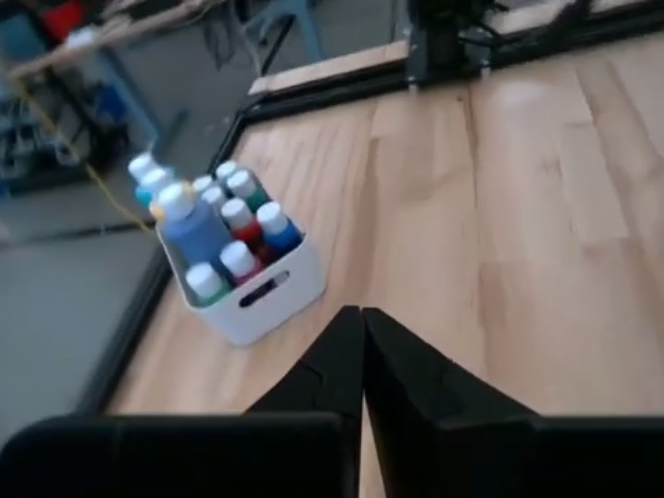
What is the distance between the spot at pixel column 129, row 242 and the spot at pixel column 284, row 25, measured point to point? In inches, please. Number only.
86.9

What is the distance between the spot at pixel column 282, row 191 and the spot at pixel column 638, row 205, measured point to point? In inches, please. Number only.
16.6

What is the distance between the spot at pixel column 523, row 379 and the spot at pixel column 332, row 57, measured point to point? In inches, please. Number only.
112.2

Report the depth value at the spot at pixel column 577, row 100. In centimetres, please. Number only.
56.9

